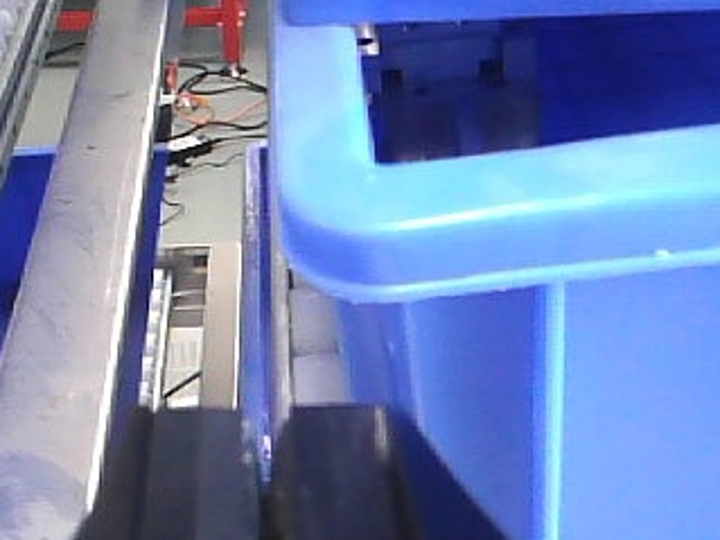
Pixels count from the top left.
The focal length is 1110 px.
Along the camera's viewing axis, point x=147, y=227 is 17in out.
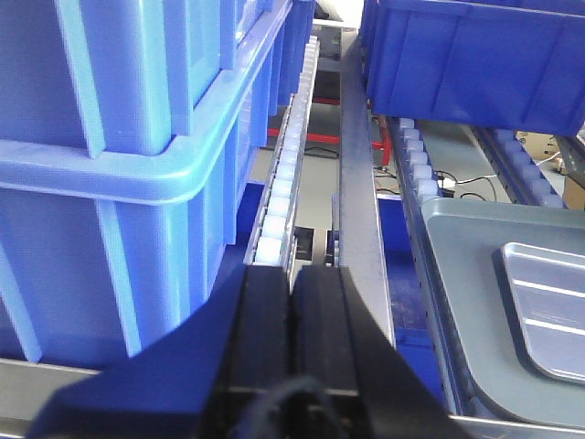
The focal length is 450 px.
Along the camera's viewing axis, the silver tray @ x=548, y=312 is 15in out.
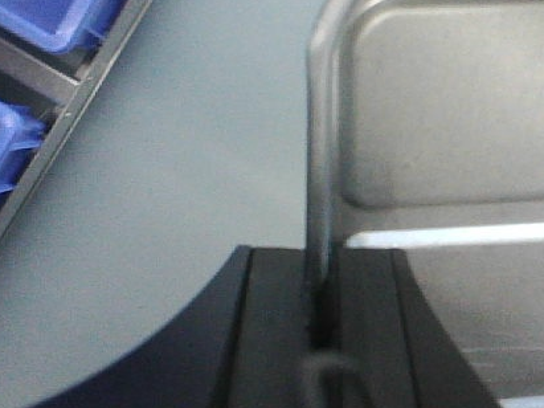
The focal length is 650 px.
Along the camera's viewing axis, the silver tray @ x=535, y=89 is 5in out.
